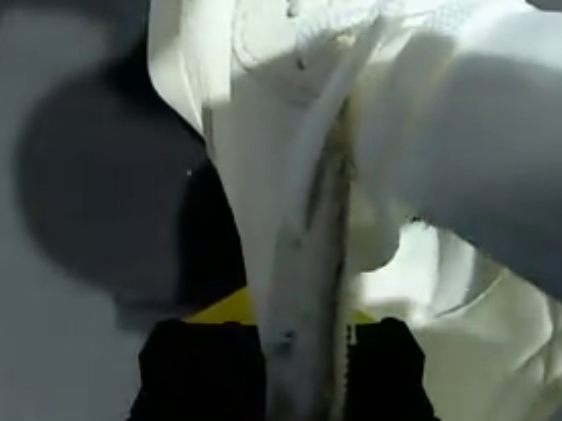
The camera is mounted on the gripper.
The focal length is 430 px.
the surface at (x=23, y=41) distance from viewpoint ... 17 centimetres.
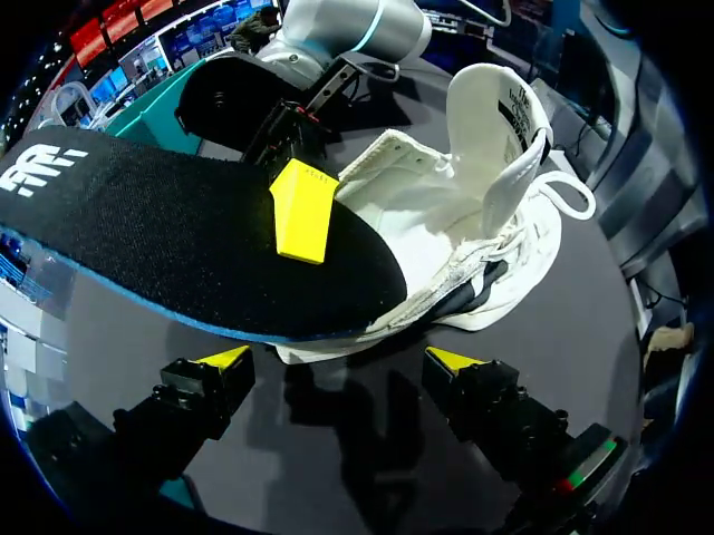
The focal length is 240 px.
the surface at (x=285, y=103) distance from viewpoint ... 11 centimetres.
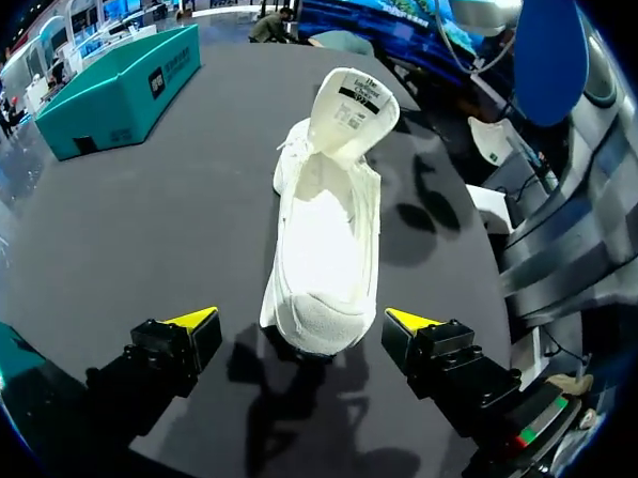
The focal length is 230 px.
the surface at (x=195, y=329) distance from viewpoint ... 8 centimetres.
